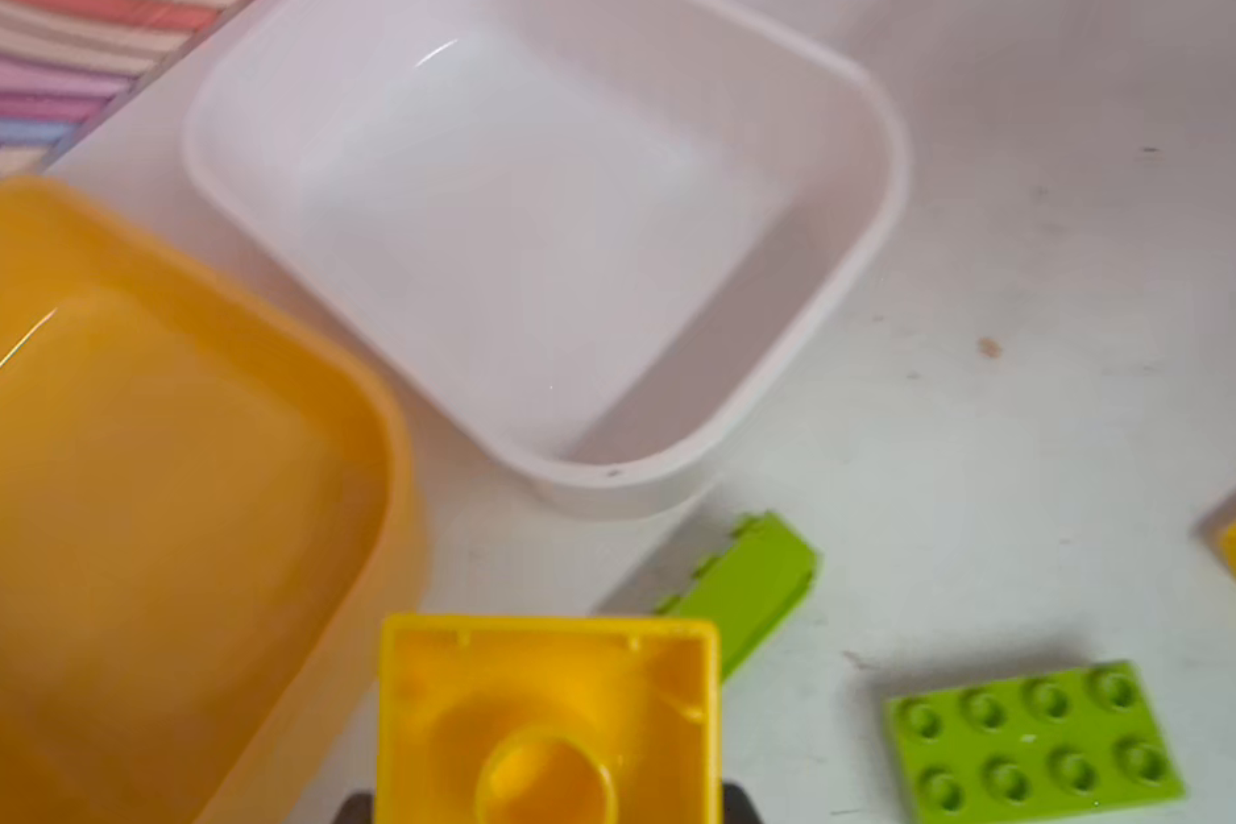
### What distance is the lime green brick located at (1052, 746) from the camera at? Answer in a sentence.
The camera is separated from the lime green brick located at (1052, 746) by 22.7 cm.

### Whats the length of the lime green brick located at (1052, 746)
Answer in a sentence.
Lengthwise, the lime green brick located at (1052, 746) comes in at around 6.5 cm.

